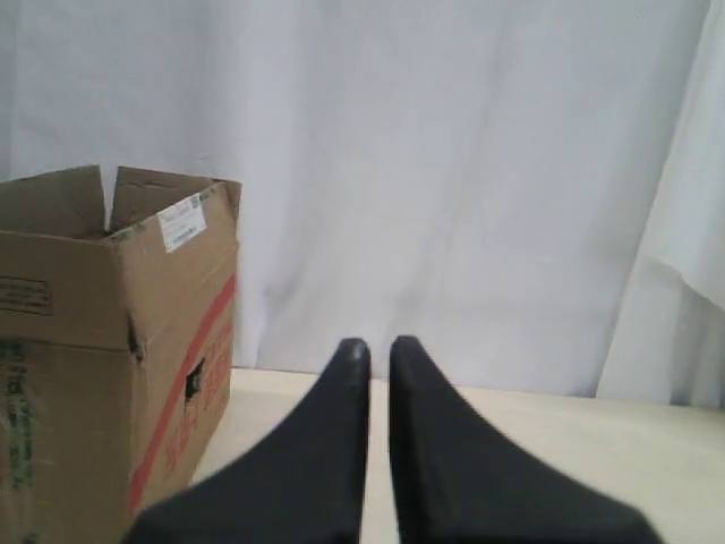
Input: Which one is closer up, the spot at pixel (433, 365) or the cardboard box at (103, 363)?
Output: the spot at pixel (433, 365)
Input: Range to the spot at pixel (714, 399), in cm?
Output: 76.4 centimeters
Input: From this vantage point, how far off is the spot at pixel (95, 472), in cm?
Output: 34.6 centimeters
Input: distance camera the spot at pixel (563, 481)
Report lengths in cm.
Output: 6.5 centimeters
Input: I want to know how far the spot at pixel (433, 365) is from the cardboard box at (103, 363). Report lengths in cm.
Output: 28.3 centimeters
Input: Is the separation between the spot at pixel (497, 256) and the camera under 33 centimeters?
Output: no
